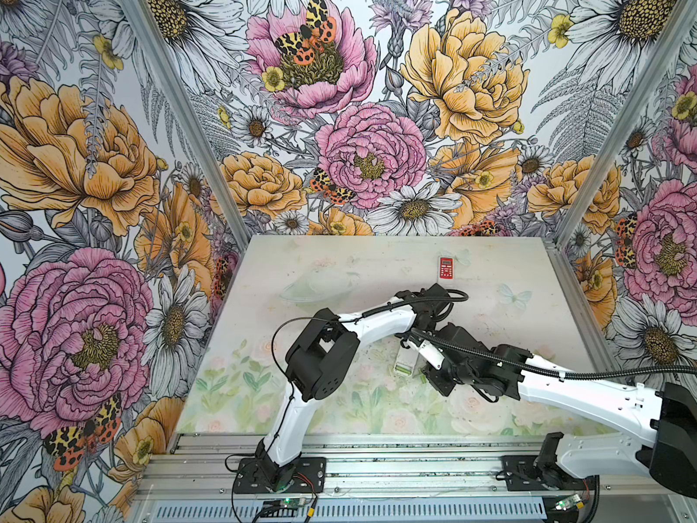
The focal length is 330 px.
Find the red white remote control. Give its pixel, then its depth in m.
(445, 263), 1.153 m
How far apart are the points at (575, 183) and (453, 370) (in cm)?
82.1
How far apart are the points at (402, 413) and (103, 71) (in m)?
0.986
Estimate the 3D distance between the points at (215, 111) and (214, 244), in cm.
39.8
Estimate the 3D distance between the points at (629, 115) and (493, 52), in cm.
41.8
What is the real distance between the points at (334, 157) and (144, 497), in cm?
97.1
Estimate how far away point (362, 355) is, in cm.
94.5
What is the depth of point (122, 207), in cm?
69.8
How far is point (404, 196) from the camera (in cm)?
112.7
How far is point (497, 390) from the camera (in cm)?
55.6
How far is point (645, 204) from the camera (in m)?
0.872
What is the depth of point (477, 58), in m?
0.821
